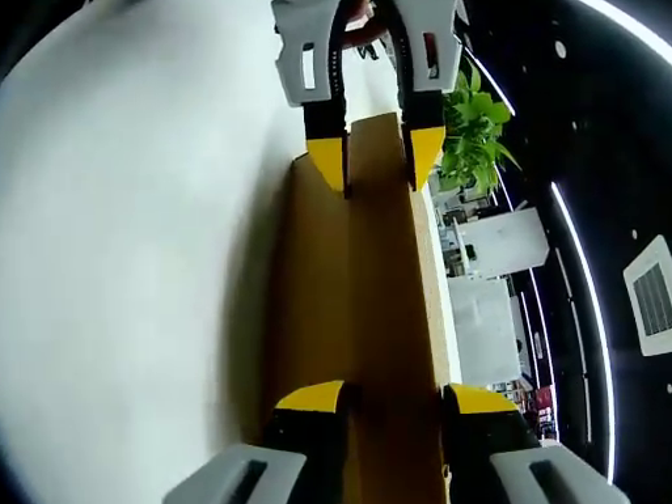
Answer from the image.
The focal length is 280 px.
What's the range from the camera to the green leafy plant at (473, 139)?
About 0.602 m
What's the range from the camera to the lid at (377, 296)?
About 0.135 m
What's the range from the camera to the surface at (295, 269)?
About 0.181 m
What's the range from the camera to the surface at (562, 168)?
About 2.853 m
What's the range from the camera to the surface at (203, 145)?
About 0.170 m
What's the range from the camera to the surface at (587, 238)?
About 2.590 m
